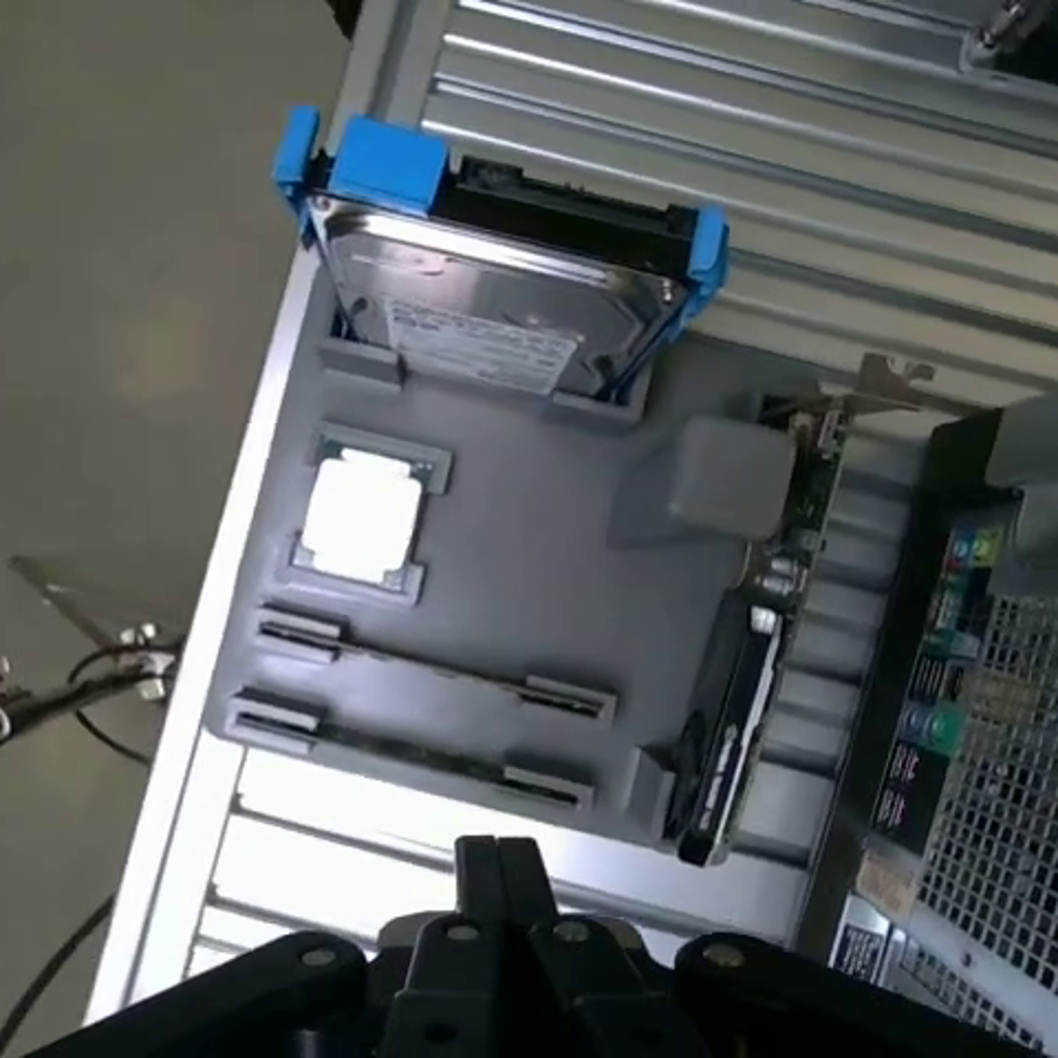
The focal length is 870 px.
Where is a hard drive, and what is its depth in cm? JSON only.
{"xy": [497, 276], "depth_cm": 22.3}
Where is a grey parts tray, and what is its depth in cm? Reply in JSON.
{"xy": [505, 673], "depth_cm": 35.2}
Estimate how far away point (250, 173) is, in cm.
125.3
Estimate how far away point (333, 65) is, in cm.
125.5
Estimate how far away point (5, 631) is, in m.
1.222
